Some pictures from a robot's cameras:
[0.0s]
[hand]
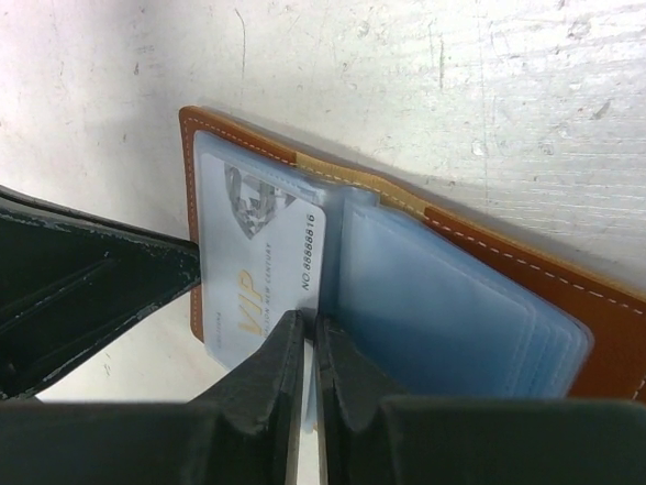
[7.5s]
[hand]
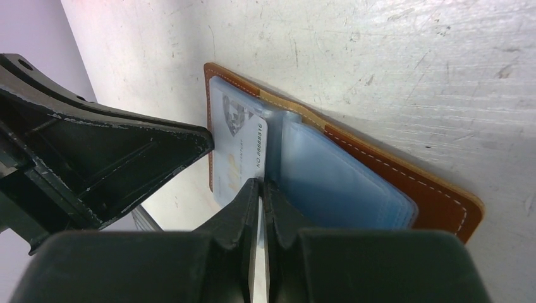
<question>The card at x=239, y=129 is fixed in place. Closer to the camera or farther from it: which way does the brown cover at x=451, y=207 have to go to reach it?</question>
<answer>farther</answer>
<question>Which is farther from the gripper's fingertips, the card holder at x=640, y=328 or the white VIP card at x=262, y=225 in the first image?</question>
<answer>card holder</answer>
